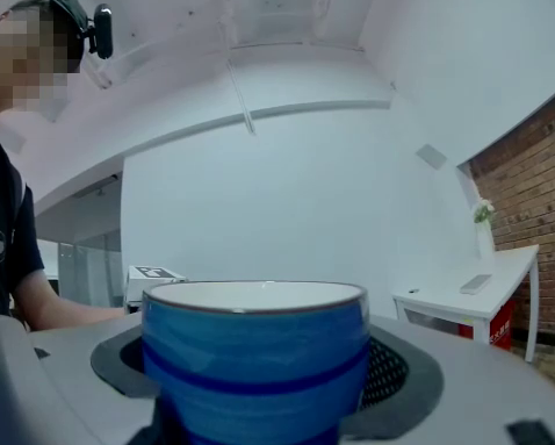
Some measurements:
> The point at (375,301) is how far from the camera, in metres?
roughly 0.871 metres
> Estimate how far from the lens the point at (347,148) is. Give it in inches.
roughly 42.2 inches
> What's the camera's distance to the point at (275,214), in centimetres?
roughly 94.4 centimetres
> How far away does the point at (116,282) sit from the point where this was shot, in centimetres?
roughly 183.9 centimetres
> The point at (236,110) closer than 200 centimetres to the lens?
yes
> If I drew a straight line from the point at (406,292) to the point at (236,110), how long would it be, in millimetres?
roughly 1527 millimetres
